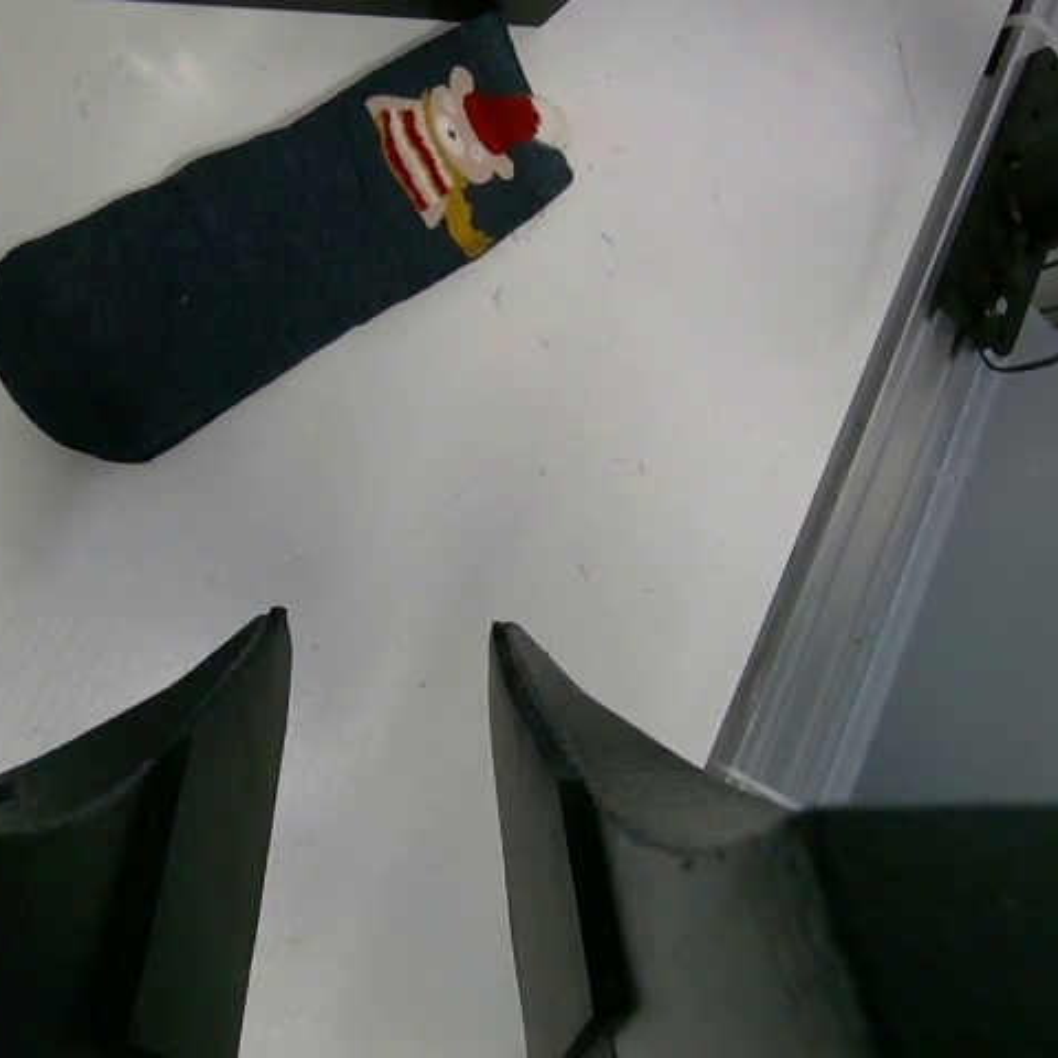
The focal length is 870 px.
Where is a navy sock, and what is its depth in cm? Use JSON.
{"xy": [250, 243], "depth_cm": 31.6}
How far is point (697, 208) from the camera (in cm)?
42.7
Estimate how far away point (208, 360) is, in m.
0.313
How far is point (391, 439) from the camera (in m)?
0.353
